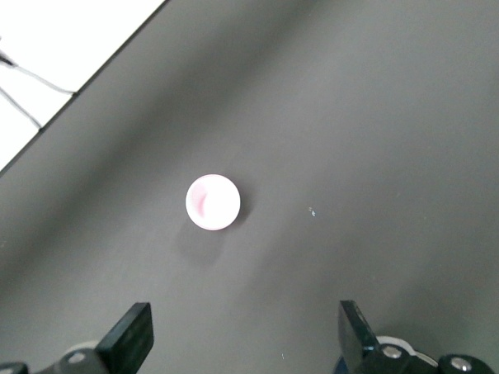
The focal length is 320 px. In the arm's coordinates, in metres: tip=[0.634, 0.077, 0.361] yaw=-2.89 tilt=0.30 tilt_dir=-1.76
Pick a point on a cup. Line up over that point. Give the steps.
Cup: pixel (213, 202)
Where the gripper would land: (231, 281)
Error right in the image: about -0.030 m
Error up in the image: about 0.120 m
Image right, in the arm's axes = (cos(yaw), sin(yaw)) = (cos(-2.89), sin(-2.89)) = (-0.969, -0.249)
Image up, in the arm's axes = (-sin(yaw), cos(yaw)) = (0.249, -0.969)
Move = error right * image right + error up * image up = -0.030 * (-0.969, -0.249) + 0.120 * (0.249, -0.969) = (0.059, -0.109) m
New position = tip + move = (0.634, 0.077) + (0.059, -0.109) = (0.693, -0.032) m
Length of the move = sqrt(0.059^2 + (-0.109)^2) = 0.124 m
Lined up already (within 0.02 m)? 0.124 >= 0.02, so no
